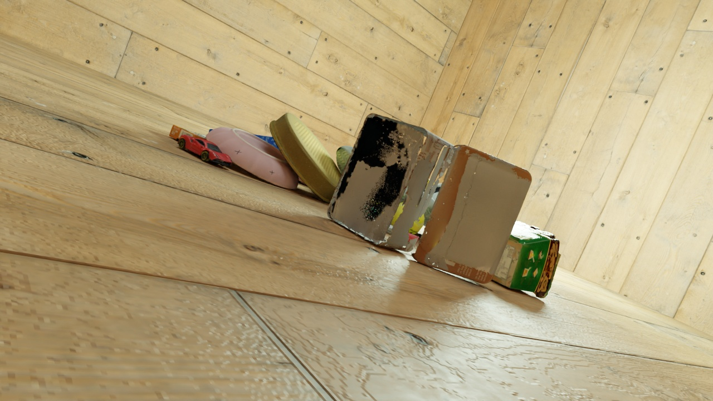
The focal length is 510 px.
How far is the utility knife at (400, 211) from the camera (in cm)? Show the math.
Edges: (393, 215), (424, 217)
Real span parallel to the image plane ≈ 7.0 cm
Span in the image = √((424 - 393)² + (217 - 215)²) = 31 px
Distance = focal length × real span / span in the image = 510 × 7.0 / 31 = 115.2 cm
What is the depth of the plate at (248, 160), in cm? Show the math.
Edges: (208, 131), (298, 183)
Real span parallel to the image plane ≈ 19.3 cm
Span in the image = √((298 - 208)² + (183 - 131)²) = 104 px
Distance = focal length × real span / span in the image = 510 × 19.3 / 104 = 94.6 cm
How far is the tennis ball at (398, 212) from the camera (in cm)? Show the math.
Edges: (394, 213), (423, 226)
Real span parallel to the image plane ≈ 5.9 cm
Span in the image = √((423 - 394)² + (226 - 213)²) = 32 px
Distance = focal length × real span / span in the image = 510 × 5.9 / 32 = 94.0 cm
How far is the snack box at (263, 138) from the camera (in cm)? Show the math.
Edges: (209, 129), (277, 146)
Real span parallel to the image plane ≈ 15.3 cm
Span in the image = √((277 - 209)² + (146 - 129)²) = 70 px
Distance = focal length × real span / span in the image = 510 × 15.3 / 70 = 111.5 cm
